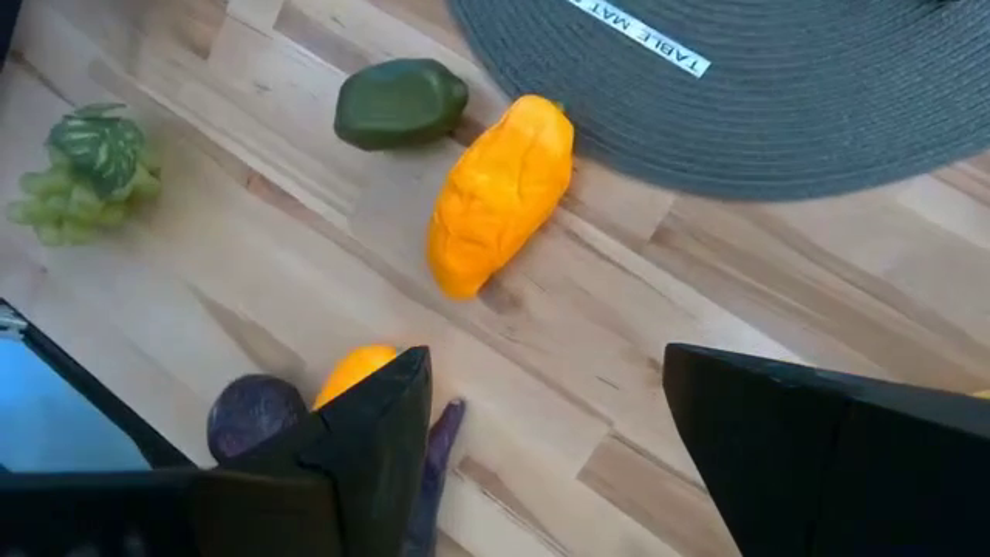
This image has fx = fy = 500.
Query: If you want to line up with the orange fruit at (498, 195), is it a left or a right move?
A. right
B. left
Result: B
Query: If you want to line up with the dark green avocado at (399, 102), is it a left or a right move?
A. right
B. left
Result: B
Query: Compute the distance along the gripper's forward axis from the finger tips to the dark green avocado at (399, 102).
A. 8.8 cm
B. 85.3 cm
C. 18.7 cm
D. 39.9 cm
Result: C
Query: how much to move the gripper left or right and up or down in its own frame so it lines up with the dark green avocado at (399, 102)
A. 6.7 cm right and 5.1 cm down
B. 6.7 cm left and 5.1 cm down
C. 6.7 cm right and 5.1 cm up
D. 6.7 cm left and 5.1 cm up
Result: D
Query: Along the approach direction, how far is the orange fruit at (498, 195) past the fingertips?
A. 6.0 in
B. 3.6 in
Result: A
